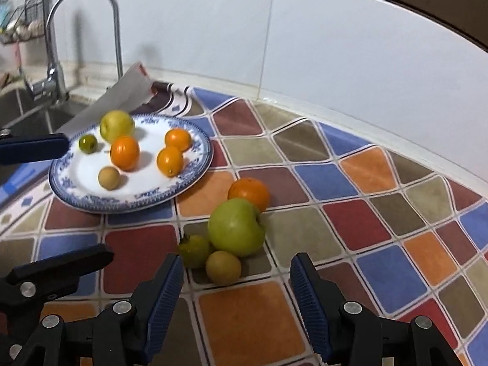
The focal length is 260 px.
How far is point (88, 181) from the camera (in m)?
0.270
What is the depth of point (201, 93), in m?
0.404
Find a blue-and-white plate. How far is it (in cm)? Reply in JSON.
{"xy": [188, 176], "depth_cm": 27.9}
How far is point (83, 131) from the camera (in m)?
0.346
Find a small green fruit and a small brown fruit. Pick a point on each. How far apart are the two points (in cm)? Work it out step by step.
Small green fruit: pixel (194, 250), depth ≈ 19.4 cm
Small brown fruit: pixel (223, 267), depth ≈ 18.6 cm
Offset across the image ≈ 2.5 cm
Depth offset = 19.4 − 18.6 = 0.8 cm
Distance = √(offset across the image² + depth offset²) = √(2.5² + 0.8²) = 2.6 cm
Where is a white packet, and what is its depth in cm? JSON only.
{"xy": [113, 103], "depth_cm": 37.5}
